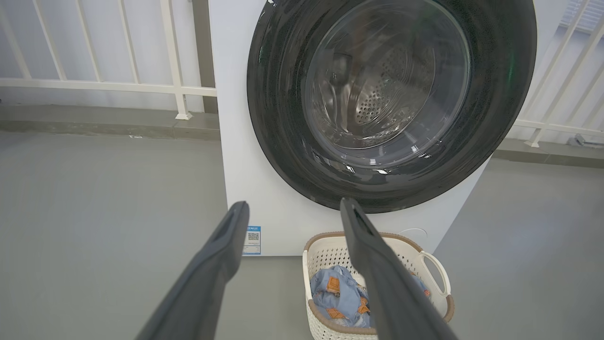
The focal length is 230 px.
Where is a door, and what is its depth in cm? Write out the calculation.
Position in the image: (282, 142)
Opposite edges: (248, 106), (521, 106)
Size in the image = 521 - 248 = 273 px
Physical size ≈ 46.6 cm
Depth = focal length × physical size / size in the image = 230 × 46.6 / 273 = 39.3 cm
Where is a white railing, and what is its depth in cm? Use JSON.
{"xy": [175, 61], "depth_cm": 105.2}
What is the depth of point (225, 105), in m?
0.395
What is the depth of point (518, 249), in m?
0.749
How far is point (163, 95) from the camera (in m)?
1.256
